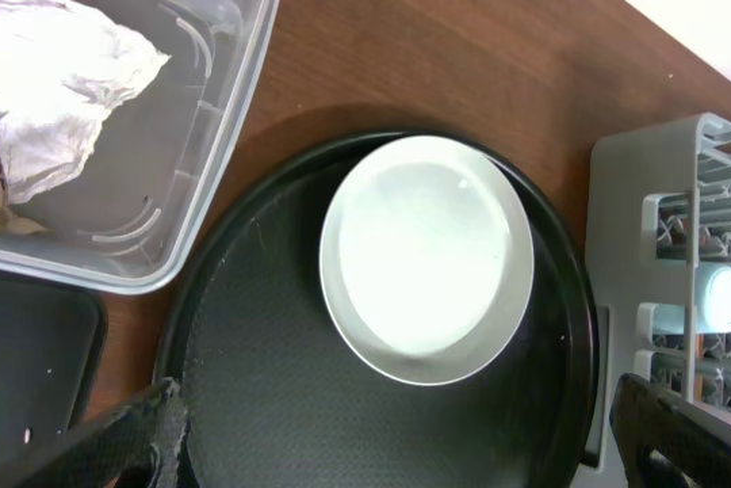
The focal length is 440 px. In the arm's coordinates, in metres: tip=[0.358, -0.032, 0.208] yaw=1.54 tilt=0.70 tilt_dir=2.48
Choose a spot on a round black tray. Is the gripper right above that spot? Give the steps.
Round black tray: at (240, 366)
Spot straight below the gripper: (254, 321)
Gap right in the image: about -0.008 m
Gap up in the image: about -0.028 m
Image right, in the arm's axes = (cos(yaw), sin(yaw)) = (cos(1.54), sin(1.54)) = (0.031, 1.000)
Image up, in the arm's axes = (-sin(yaw), cos(yaw)) = (-1.000, 0.031)
Move = gap right * image right + gap up * image up = -0.008 * (0.031, 1.000) + (-0.028) * (-1.000, 0.031) = (0.028, -0.009) m
Goal = tip + move = (0.358, -0.032) + (0.028, -0.009) = (0.386, -0.041) m
Length of the move = sqrt(0.028^2 + (-0.009)^2) = 0.029 m
Lined up (within 0.02 m)? 0.029 >= 0.02, so no
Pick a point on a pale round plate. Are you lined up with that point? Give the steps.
Pale round plate: at (427, 258)
Spot straight below the gripper: (254, 321)
Gap right in the image: about 0.130 m
Gap up in the image: about 0.047 m
Image right, in the arm's axes = (cos(yaw), sin(yaw)) = (cos(1.54), sin(1.54)) = (0.031, 1.000)
Image up, in the arm's axes = (-sin(yaw), cos(yaw)) = (-1.000, 0.031)
Move = gap right * image right + gap up * image up = 0.130 * (0.031, 1.000) + 0.047 * (-1.000, 0.031) = (-0.043, 0.131) m
Goal = tip + move = (0.358, -0.032) + (-0.043, 0.131) = (0.315, 0.099) m
Length of the move = sqrt((-0.043)^2 + 0.131^2) = 0.138 m
Lined up (within 0.02 m)? 0.138 >= 0.02, so no
